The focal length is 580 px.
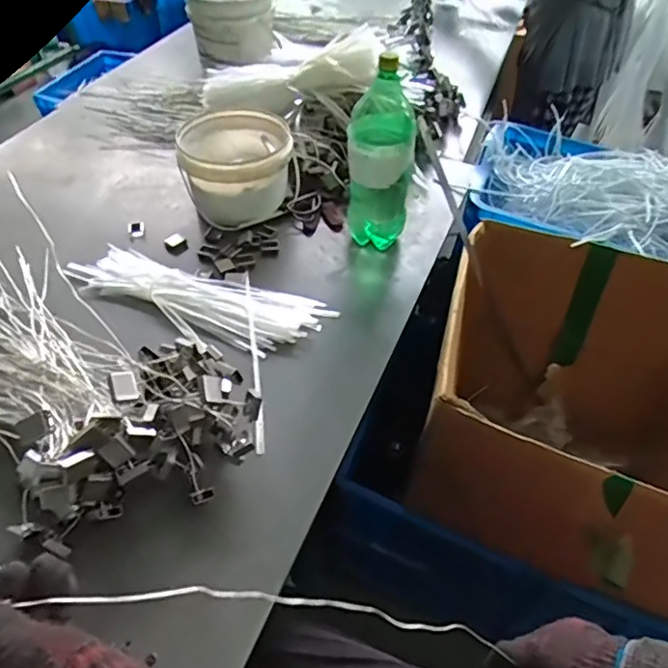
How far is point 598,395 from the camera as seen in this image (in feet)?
3.838

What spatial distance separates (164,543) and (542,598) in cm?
68.8

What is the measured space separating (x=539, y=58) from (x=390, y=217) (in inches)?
64.75

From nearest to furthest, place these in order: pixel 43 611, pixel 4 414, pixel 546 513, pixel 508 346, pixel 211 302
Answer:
pixel 43 611
pixel 4 414
pixel 546 513
pixel 211 302
pixel 508 346

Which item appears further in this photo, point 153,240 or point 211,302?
point 153,240

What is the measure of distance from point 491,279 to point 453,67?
1445mm

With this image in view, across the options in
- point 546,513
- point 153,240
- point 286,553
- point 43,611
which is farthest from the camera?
point 153,240

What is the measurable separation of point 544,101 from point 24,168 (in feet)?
6.259

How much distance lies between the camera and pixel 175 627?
0.595 m

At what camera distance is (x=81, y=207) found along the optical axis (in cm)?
120.4

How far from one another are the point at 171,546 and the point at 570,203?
3.527ft

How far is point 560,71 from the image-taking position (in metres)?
2.240

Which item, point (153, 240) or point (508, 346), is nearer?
point (153, 240)

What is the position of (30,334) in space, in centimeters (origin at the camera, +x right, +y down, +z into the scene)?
(-44.5, 0.1, 84.7)

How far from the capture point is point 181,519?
66.2 cm

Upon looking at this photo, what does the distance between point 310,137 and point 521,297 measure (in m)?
0.579

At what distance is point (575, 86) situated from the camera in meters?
2.375

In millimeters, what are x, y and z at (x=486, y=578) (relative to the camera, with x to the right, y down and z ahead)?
(273, 439, 1037)

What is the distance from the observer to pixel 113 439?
614 millimetres

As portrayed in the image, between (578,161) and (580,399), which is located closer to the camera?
(580,399)

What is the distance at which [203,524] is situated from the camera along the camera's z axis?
2.168 ft

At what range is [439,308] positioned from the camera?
140.9cm

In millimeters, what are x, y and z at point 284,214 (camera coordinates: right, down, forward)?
(-98, -236, 1143)
